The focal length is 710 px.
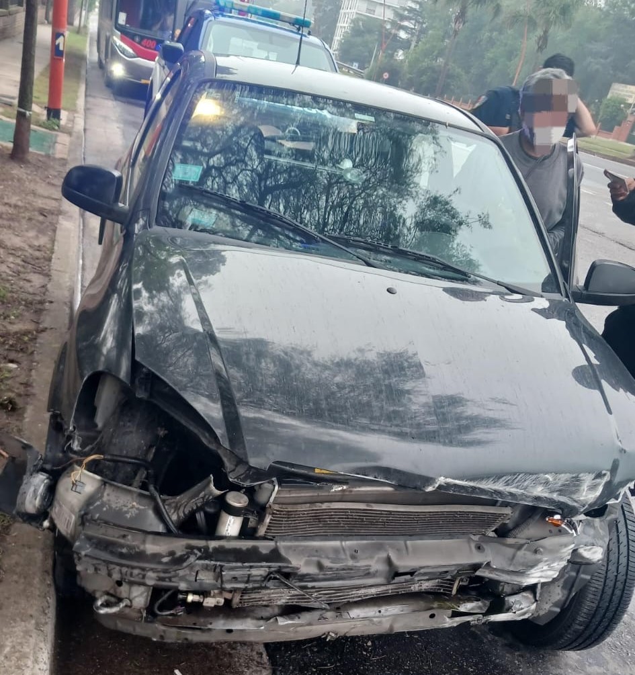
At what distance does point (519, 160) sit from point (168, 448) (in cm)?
304

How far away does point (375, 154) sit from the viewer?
11.0 ft

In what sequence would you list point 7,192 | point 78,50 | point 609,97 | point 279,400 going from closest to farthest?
point 279,400
point 7,192
point 78,50
point 609,97

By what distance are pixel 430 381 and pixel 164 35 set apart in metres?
13.9

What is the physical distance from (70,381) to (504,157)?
2474 millimetres

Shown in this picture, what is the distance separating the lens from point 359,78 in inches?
157

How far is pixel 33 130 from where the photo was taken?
987 centimetres

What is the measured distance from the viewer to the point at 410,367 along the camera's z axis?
7.60 feet

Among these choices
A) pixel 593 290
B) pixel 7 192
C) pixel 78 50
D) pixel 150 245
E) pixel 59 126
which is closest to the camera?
pixel 150 245

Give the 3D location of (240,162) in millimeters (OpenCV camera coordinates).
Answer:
(-330, -756, 3074)

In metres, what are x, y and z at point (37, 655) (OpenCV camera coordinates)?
(-0.88, 1.00, 2.24)

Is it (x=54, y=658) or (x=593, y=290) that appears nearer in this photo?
(x=54, y=658)

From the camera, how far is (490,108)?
200 inches

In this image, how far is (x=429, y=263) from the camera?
3.09 meters

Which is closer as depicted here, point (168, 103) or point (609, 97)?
point (168, 103)

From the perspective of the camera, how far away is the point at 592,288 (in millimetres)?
3387

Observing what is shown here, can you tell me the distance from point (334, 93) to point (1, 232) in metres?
3.60

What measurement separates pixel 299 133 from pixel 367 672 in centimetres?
230

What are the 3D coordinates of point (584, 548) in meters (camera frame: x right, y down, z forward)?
(0.91, 0.72, 2.44)

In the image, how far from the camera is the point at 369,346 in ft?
7.72

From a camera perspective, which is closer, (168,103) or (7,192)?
(168,103)

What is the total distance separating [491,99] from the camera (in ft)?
16.8

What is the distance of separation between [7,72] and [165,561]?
45.5 feet
